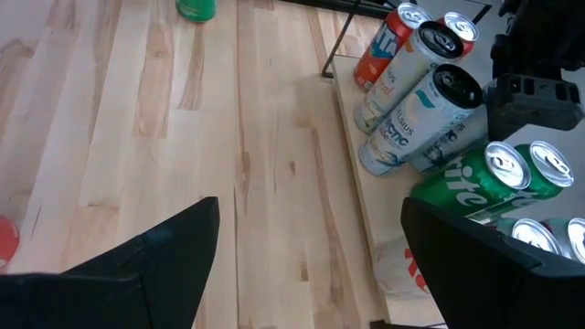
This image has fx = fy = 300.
Would swinging the camera left bring the red soda can at [409, 15] closer to the middle of the image?
[A] yes [B] no
B
Would the green Sprite can at [482, 178] sit on the right once the photo is rotated through 180 degrees?
[A] yes [B] no
B
If a curtain were drawn across the photo starting from the right edge, would the red soda can at [409, 15] be hidden before the centre is?
[A] yes [B] no
A
